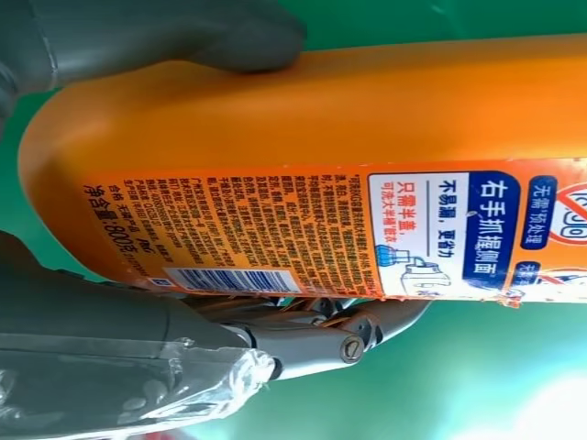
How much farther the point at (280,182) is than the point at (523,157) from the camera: 2.3 centimeters.
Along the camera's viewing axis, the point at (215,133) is 10.4 centimeters out.
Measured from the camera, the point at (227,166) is 10.5 centimeters away.
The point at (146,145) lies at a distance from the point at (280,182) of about 3.7 centimeters.
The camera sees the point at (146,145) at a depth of 10.9 centimeters.
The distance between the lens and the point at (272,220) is 10.7 centimeters.
